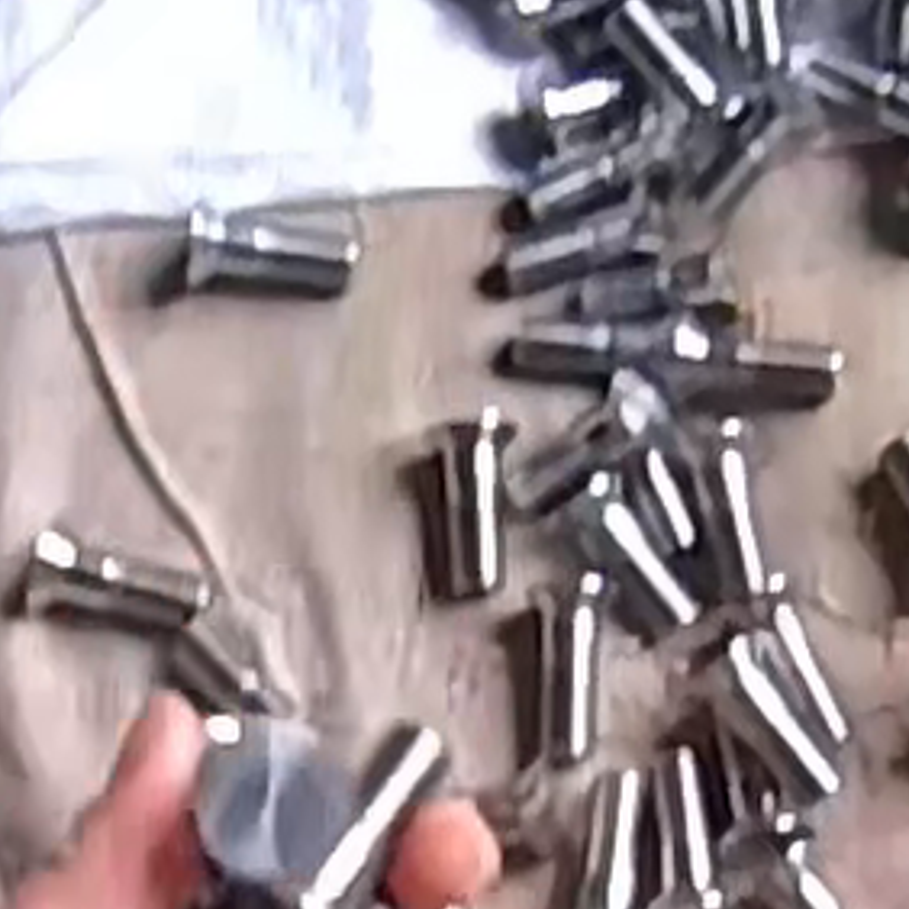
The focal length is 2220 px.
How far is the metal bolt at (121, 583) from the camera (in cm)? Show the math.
Endpoints: (22, 559), (201, 615)
Real span: about 3.8 cm
Apparent span = sqrt((201 - 22)^2 + (615 - 559)^2) = 188 px
Distance = focal length * real span / apparent span = 2220 * 3.8 / 188 = 44.9 cm
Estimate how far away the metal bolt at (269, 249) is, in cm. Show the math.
Endpoints: (179, 252), (358, 259)
Real span: about 3.8 cm
Apparent span = sqrt((358 - 179)^2 + (259 - 252)^2) = 179 px
Distance = focal length * real span / apparent span = 2220 * 3.8 / 179 = 47.1 cm
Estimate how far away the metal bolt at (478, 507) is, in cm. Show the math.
Endpoints: (484, 408), (484, 599)
Real span: about 3.9 cm
Apparent span = 599 - 408 = 191 px
Distance = focal length * real span / apparent span = 2220 * 3.9 / 191 = 45.3 cm
